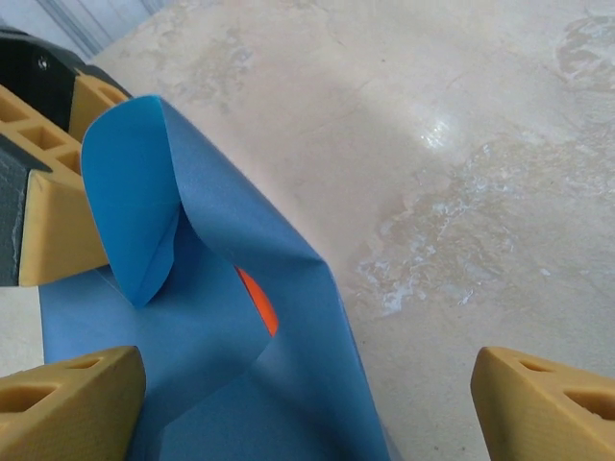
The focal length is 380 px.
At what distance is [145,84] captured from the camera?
45.8 centimetres

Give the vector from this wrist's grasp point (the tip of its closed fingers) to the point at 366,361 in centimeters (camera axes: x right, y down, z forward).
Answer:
(3.6, 4.7, 13.5)

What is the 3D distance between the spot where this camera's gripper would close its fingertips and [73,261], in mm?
73

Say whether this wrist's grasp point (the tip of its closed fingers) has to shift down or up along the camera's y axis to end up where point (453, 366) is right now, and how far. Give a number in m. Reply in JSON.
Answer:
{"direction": "down", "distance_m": 0.044}

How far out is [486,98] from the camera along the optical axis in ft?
0.961

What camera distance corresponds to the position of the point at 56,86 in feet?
0.495

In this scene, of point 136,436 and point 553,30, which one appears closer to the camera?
point 136,436

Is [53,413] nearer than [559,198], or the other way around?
[53,413]

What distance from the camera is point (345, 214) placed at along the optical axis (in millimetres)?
283

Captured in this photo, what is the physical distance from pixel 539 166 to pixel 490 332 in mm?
120

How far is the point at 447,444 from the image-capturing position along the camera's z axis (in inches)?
7.74

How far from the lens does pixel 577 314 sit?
0.206 metres

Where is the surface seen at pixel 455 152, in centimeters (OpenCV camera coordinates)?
(11.1, -5.6, 27.9)

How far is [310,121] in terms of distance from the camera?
0.340 metres

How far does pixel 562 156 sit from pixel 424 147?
9.1cm

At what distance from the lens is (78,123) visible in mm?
156

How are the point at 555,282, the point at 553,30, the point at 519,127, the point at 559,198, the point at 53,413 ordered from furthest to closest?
the point at 553,30 → the point at 519,127 → the point at 559,198 → the point at 555,282 → the point at 53,413

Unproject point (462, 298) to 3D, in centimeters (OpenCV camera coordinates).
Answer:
(9.5, 4.2, 22.9)

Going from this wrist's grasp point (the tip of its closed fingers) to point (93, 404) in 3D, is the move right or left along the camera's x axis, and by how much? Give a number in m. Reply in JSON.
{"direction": "left", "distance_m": 0.043}

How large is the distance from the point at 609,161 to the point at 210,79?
0.371m

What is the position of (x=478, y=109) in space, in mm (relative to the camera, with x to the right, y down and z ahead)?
(133, -92, 291)

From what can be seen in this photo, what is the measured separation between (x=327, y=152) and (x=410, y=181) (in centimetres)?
7.7

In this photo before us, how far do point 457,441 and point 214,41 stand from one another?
1.528 ft

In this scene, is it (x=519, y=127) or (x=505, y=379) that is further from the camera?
(x=519, y=127)

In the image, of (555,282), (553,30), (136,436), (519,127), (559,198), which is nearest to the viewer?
(136,436)

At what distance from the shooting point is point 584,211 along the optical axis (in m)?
0.230

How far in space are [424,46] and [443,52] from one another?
0.020m
